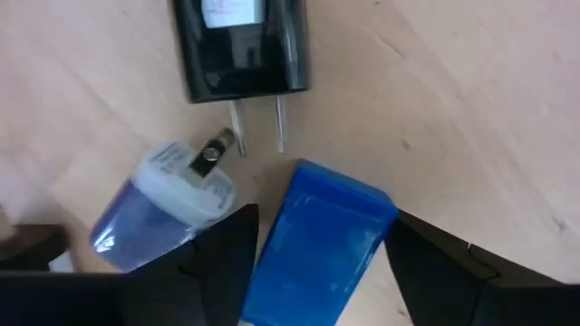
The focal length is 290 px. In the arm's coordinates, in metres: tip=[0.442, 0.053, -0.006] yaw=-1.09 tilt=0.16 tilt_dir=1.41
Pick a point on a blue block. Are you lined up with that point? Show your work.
Blue block: at (337, 215)
Spot straight below the gripper: (319, 216)
Offset right in the image ~ 0.006 m
Offset up in the image ~ 0.007 m
Image right, in the arm's axes = (cos(yaw), sin(yaw)) = (cos(-1.09), sin(-1.09)) = (0.462, -0.887)
Image up, in the arm's axes = (-sin(yaw), cos(yaw)) = (0.887, 0.462)
Move = offset right * image right + offset up * image up = 0.006 * (0.462, -0.887) + 0.007 * (0.887, 0.462) = (0.009, -0.002) m
New position = tip + move = (0.442, 0.053) + (0.009, -0.002) = (0.451, 0.051) m
Distance to move = sqrt(0.009**2 + (-0.002)**2) = 0.009 m
Lined up (within 0.02 m)? 0.009 < 0.02, so yes
